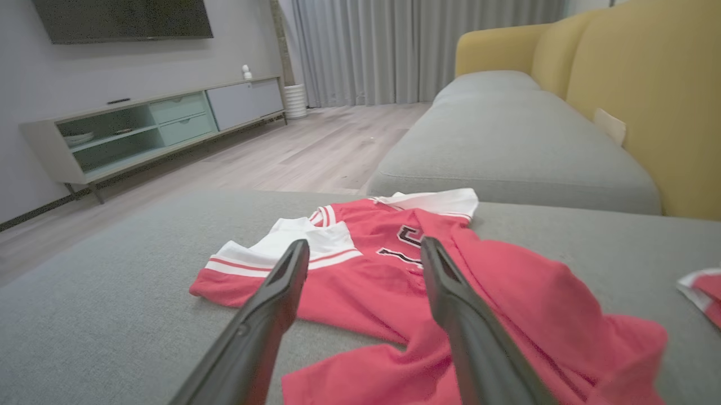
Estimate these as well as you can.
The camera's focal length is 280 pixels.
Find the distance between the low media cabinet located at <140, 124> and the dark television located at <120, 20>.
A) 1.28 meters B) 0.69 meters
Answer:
B)
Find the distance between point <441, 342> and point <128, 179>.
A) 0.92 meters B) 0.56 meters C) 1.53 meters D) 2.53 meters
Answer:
D)
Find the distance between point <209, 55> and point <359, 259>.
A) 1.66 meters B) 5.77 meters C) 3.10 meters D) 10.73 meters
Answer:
C)
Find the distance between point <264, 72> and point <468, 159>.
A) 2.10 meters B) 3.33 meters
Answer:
B)
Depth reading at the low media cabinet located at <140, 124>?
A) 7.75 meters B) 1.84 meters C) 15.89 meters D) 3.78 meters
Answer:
B)
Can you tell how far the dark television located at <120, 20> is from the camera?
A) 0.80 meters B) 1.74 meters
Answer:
B)
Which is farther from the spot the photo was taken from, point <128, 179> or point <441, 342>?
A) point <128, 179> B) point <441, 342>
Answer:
A)
